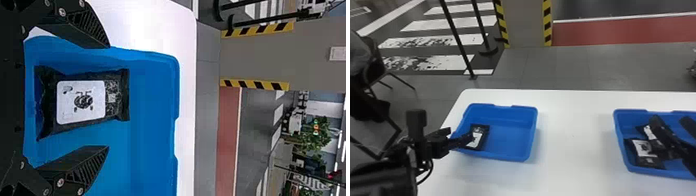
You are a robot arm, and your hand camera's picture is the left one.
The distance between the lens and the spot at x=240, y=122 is 331.3 cm.
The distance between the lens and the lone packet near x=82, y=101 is 24.0 cm.
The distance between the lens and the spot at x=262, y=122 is 471.9 cm.
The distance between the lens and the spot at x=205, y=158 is 228.4 cm.
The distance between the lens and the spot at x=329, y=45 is 164.0 cm.
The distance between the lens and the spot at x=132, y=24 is 34.3 cm.
